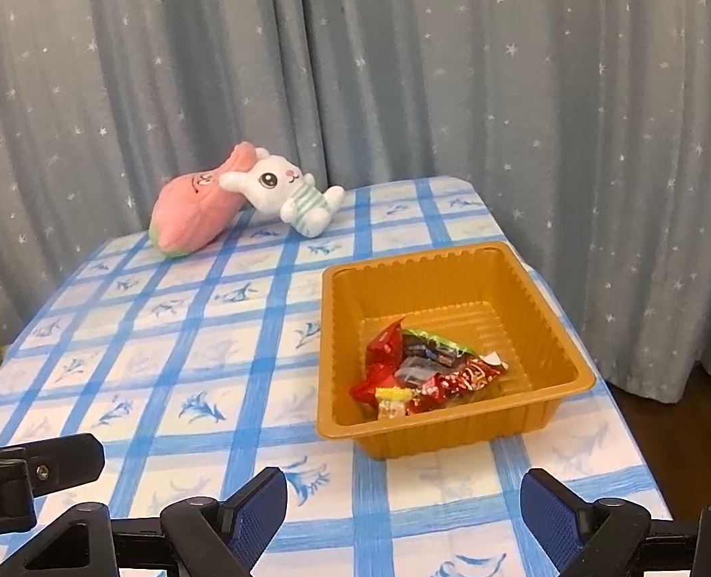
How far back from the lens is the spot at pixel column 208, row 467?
41.7 cm
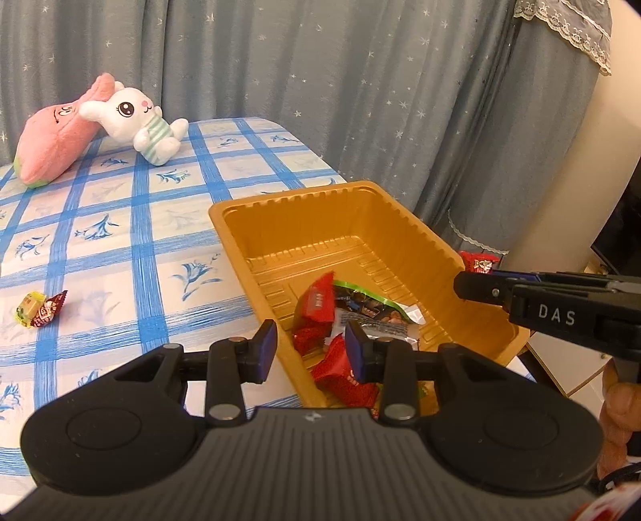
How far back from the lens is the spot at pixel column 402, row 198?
114.8 cm
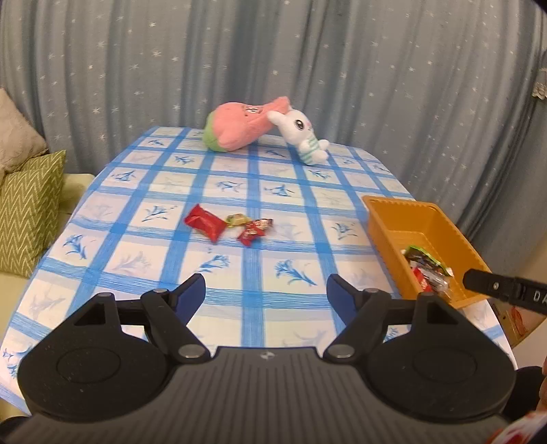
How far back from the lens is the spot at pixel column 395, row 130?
87.8 cm
